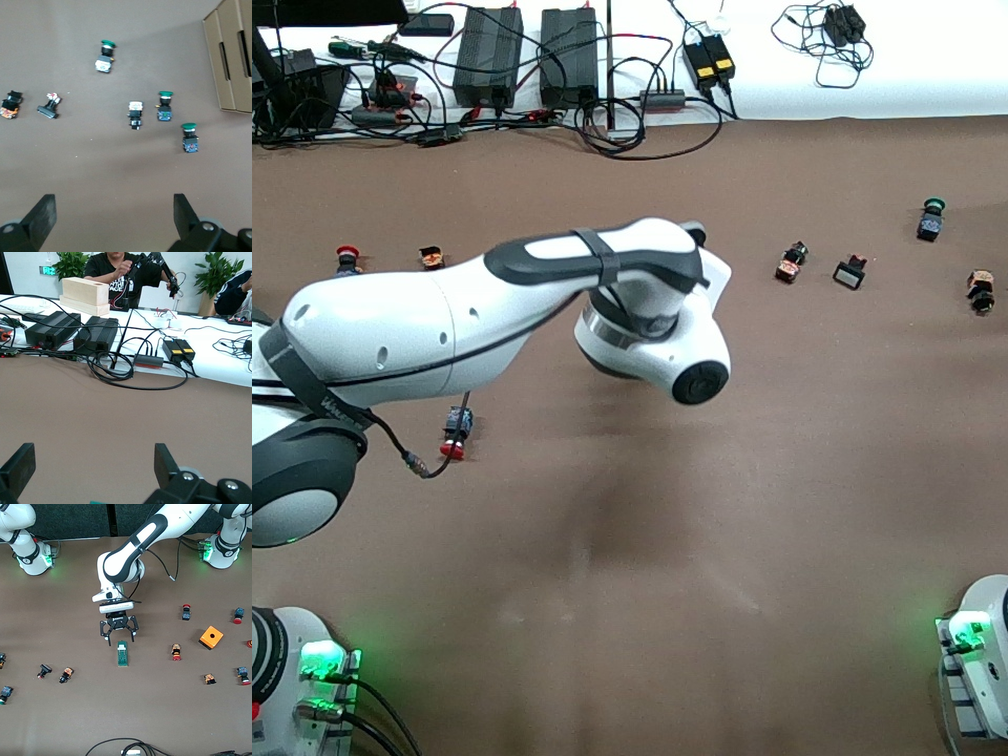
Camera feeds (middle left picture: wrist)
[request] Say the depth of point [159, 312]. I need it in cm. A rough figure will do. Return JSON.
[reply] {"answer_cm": 112}
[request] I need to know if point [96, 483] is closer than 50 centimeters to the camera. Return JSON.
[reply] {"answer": true}
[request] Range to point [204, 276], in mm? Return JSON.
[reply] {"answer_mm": 2968}
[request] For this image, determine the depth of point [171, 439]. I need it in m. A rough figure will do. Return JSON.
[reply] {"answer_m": 0.42}
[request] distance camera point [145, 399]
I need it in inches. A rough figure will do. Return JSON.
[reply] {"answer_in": 20}
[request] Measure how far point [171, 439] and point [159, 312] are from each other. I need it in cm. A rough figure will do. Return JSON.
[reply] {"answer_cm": 85}
